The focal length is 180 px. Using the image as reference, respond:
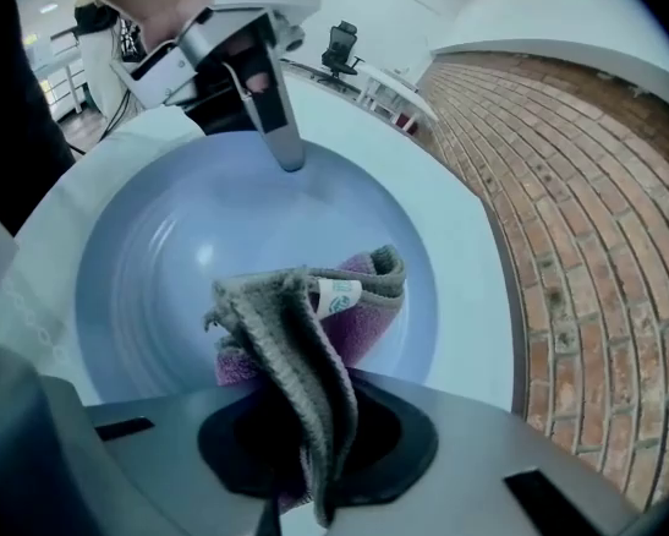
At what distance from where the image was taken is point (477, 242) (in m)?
0.31

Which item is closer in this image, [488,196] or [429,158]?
[429,158]

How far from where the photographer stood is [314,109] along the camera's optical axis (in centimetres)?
27.1

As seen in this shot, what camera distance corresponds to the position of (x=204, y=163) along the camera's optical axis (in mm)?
118

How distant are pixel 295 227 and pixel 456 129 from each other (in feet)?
4.25

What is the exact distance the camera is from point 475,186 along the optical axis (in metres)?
0.61

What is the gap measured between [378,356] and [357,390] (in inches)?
2.16

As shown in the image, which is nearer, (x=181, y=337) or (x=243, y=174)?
(x=181, y=337)

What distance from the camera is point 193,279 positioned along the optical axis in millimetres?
106

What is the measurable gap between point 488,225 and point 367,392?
0.51 metres

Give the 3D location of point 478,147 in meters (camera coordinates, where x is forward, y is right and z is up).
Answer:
(0.645, 0.662, 0.556)

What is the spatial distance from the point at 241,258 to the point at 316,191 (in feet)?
0.30

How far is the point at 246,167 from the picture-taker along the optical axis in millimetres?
142

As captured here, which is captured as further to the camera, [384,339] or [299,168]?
[299,168]

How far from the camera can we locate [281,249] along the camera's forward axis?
0.14 metres

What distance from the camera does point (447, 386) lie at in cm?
15.5

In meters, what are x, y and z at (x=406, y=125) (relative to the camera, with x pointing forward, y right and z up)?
(1.007, 0.476, 0.933)

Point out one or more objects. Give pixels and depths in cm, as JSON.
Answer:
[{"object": "plate", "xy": [180, 236], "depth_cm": 10.9}]
